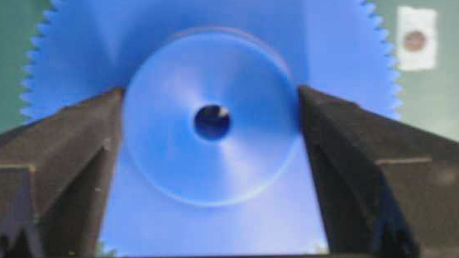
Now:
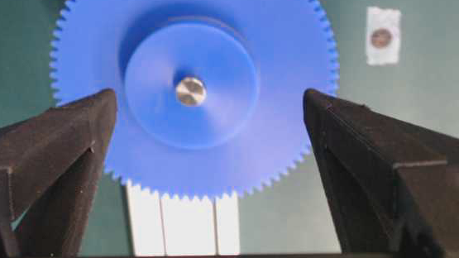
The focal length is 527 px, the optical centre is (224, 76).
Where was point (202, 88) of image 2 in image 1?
moved
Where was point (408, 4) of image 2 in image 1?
[444, 3]
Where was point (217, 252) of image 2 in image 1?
out of view
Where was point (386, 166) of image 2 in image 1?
on the gripper
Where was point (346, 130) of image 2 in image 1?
on the gripper
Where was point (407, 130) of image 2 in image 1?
on the gripper
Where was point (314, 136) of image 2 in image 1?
on the gripper
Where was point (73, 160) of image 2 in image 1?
on the gripper
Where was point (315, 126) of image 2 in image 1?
on the gripper
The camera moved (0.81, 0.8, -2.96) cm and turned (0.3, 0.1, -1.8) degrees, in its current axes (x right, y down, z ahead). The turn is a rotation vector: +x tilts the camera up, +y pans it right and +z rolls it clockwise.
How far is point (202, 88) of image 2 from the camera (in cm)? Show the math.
Same point in image 1: it moved, so can't triangulate
Depth ≈ 21.6 cm
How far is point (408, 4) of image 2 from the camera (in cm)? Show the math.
Same point in image 1: (444, 3)
Lens distortion: small
With the camera's turn undone = (444, 3) rotated by (-0.3, -0.1, 1.8) degrees = (445, 13)
Disparity in x = 445 - 408 = 37 px
Pixels from centre = 445 - 224 = 221 px
Depth = (focal length × move right - pixels from centre × move ahead) / disparity = (527 × 0.81 - 221 × (-2.96)) / 37 = (426.87 - (-654.16)) / 37 = 1081.03 / 37 = 29.2 cm
